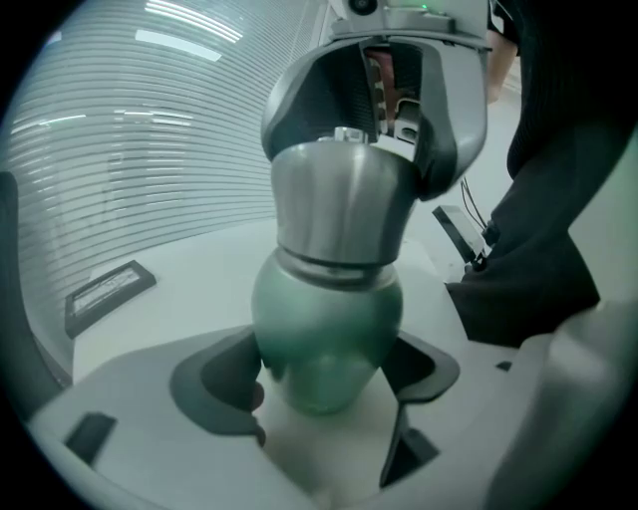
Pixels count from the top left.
Identify whichever of the surface at 189,262 and the surface at 251,373 lies farther from the camera.
surface at 189,262
What distance separates the surface at 179,273 from the camera? Report lengths in centimetres. Just the number.
19.2
The surface at 242,147: how much farther than the surface at 291,128? Report lengths in centimetres. Just the number.
35.2
Estimate the distance between the camera and the surface at 253,363. Report lengths in centimetres. Just the number.
6.7
Tell me the distance from the viewpoint to the surface at 189,199. Report lengths in centimetres. Just the number.
33.0
